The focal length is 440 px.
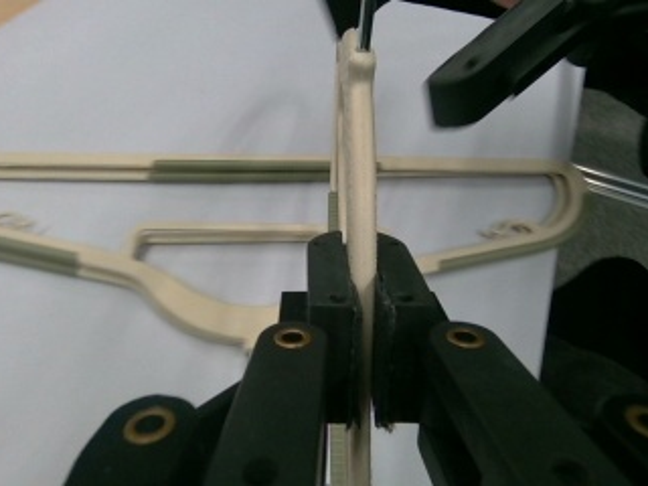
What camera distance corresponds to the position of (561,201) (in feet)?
0.96

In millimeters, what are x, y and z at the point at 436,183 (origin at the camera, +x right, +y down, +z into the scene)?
(75, -40, 298)

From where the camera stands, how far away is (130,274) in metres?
0.24

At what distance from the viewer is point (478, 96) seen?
11.9cm

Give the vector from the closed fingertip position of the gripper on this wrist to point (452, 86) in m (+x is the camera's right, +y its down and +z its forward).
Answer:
(0.029, -0.049, 0.002)

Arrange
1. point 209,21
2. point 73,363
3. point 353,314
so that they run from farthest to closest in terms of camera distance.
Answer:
point 209,21
point 73,363
point 353,314

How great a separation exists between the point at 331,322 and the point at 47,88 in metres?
0.37

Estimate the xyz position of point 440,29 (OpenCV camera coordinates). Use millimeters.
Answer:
(108, -199, 413)

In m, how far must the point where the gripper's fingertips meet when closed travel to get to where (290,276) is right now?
0.14

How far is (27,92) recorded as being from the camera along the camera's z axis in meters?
0.34

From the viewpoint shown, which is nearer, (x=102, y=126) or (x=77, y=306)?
(x=77, y=306)

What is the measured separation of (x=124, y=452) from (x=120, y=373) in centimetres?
18.2

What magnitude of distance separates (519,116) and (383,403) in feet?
1.05

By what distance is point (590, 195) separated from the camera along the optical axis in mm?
298

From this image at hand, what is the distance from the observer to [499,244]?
26.6 cm

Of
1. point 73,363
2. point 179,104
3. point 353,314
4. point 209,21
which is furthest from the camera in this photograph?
point 209,21

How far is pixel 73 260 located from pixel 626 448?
0.26 m

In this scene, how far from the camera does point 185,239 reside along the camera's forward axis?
0.26 m

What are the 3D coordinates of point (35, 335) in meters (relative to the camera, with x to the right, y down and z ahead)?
(-0.150, 0.048, 0.221)

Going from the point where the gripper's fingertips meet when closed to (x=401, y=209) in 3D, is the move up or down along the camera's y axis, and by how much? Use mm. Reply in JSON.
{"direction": "up", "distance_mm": 29}

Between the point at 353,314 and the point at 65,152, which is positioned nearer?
the point at 353,314

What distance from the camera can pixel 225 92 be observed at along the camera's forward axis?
0.35 meters

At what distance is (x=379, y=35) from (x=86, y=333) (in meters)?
0.34

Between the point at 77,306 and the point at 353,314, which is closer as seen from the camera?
the point at 353,314

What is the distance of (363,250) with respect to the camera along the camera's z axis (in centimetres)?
8.8

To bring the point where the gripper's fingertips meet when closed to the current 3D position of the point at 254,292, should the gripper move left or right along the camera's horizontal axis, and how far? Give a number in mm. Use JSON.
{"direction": "left", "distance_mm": 44}

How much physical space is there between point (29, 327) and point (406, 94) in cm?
30.4
